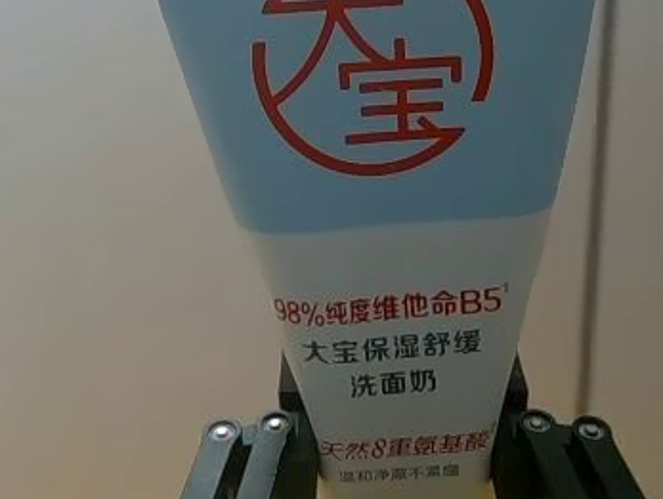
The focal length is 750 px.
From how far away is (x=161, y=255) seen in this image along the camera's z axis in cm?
41.8

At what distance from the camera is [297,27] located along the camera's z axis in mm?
94

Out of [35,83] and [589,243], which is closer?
[589,243]

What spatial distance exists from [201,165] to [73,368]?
140 mm

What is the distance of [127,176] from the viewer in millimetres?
414

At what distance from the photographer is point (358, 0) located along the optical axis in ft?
0.301

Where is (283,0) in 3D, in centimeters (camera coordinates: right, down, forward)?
(-0.6, -3.1, 9.2)

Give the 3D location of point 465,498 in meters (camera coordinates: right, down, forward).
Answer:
(0.027, 0.051, 0.155)

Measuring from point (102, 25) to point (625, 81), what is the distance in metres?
0.275

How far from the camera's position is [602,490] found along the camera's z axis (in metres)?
0.138

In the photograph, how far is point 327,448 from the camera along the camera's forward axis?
5.81 inches

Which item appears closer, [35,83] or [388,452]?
[388,452]

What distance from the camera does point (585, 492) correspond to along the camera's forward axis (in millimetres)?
138

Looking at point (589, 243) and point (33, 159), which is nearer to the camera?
point (589, 243)

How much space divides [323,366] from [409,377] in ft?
0.052

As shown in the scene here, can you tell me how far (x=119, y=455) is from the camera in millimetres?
441

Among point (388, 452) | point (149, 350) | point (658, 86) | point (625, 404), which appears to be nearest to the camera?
point (388, 452)

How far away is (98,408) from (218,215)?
13.5 cm

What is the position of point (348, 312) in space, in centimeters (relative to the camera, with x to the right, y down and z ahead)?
(0.3, 1.1, 12.9)

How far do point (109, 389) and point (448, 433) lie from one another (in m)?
0.330

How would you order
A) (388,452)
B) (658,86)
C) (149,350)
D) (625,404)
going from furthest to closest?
(149,350), (625,404), (658,86), (388,452)

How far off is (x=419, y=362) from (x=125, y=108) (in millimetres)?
316

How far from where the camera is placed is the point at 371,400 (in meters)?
0.141
